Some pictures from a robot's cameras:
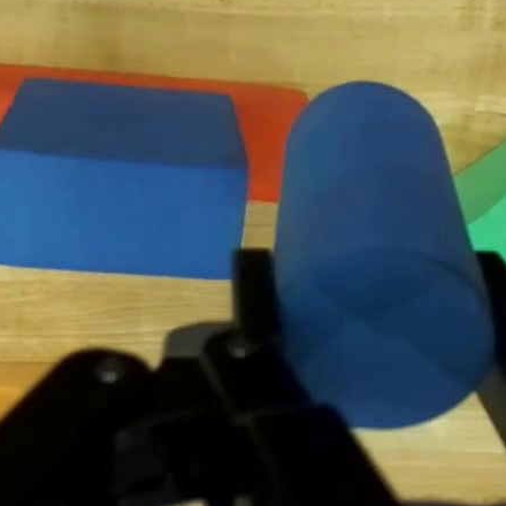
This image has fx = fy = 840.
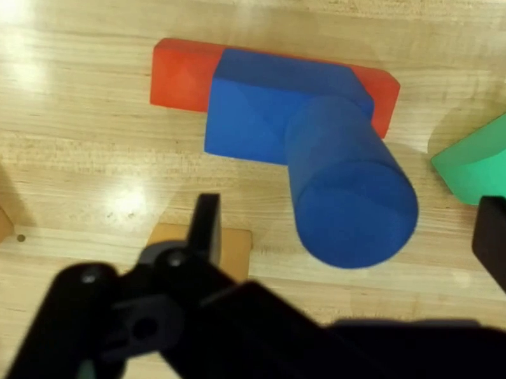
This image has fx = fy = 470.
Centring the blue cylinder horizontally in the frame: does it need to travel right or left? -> left
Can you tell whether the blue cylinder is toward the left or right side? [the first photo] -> right
